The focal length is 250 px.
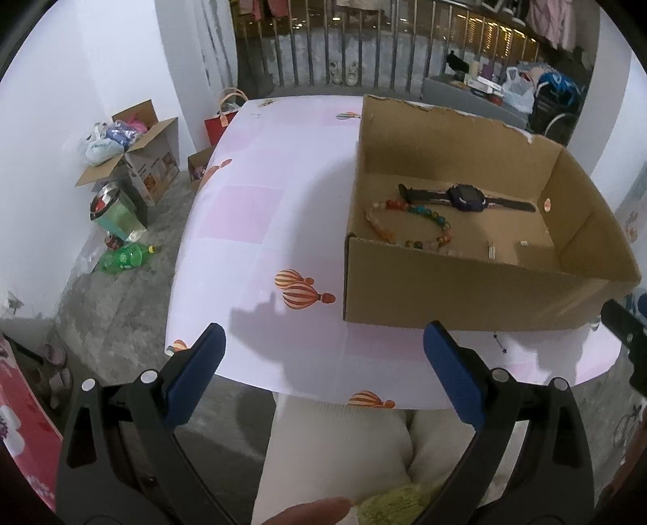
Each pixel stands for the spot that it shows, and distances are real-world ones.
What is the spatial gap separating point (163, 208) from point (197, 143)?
1.237ft

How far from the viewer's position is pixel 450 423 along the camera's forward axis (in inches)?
7.51

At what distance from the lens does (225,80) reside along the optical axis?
1.01 meters

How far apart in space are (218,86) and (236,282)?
4.266ft

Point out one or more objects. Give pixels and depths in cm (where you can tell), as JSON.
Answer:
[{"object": "metal cup", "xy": [115, 210], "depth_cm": 75.2}, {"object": "green bottle", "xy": [125, 256], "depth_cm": 77.3}, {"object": "pink table", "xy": [263, 225], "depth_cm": 28.2}, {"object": "dark watch", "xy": [464, 197], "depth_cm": 27.6}, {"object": "colourful bead bracelet", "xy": [412, 224]}, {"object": "open cardboard box", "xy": [464, 294], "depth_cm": 13.9}]

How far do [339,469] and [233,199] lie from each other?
0.34m

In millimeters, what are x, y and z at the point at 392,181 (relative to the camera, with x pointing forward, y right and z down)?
(313, 90, -101)

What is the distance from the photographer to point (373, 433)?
0.619ft

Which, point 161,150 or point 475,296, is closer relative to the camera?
point 475,296

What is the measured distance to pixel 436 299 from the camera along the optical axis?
5.89 inches

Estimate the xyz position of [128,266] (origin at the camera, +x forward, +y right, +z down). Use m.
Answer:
(0.792, -0.812, 0.037)

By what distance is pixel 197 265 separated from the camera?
0.839ft

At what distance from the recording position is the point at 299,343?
0.20 meters

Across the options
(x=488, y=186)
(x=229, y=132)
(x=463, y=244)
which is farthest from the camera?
(x=229, y=132)

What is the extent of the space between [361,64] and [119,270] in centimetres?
231.3

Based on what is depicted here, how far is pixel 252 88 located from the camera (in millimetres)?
1690

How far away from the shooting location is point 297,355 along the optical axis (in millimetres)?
199

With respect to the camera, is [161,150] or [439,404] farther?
[161,150]
